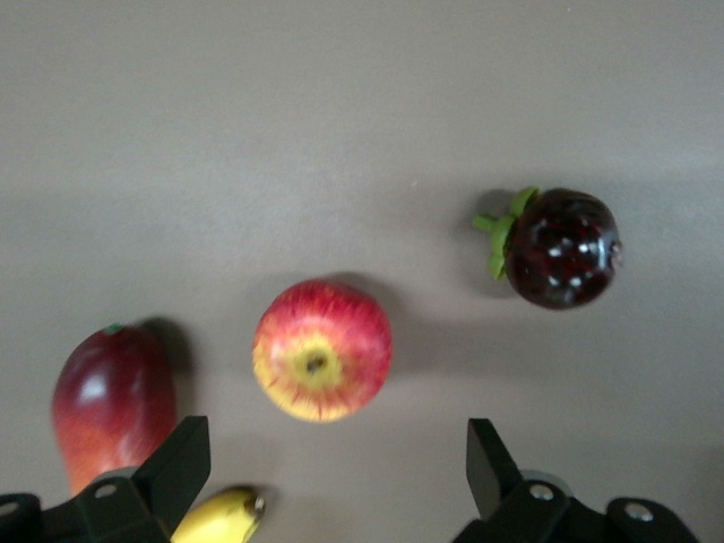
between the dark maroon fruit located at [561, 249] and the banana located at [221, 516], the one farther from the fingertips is the banana.
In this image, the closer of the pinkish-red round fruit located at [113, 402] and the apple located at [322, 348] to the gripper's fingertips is the apple.
